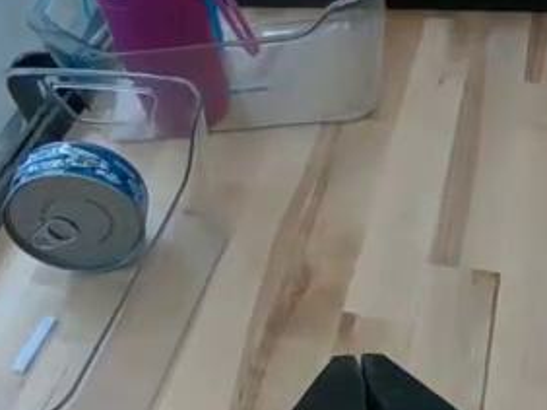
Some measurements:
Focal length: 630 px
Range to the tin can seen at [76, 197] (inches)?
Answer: 14.7
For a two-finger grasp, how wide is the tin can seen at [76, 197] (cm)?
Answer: 8.2
